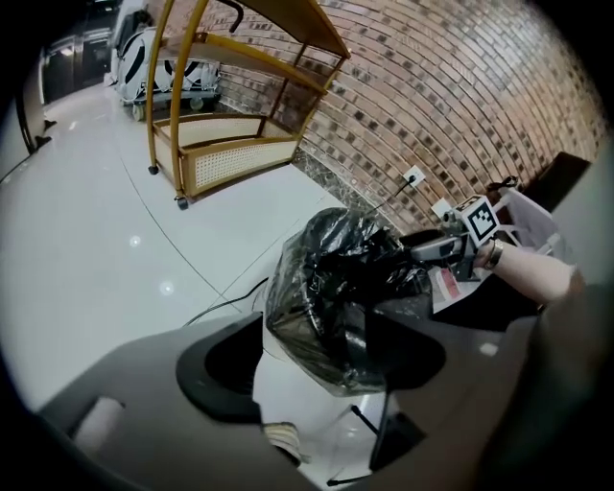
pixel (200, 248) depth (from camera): 35.1 cm
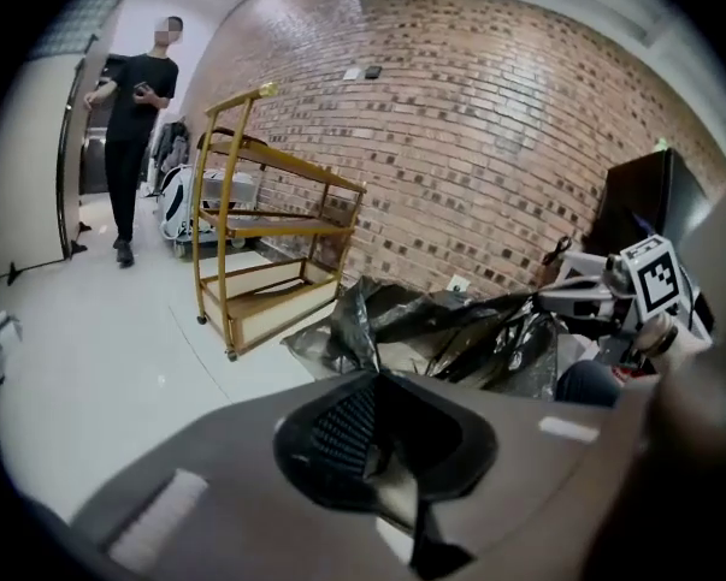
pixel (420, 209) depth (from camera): 80.3 cm
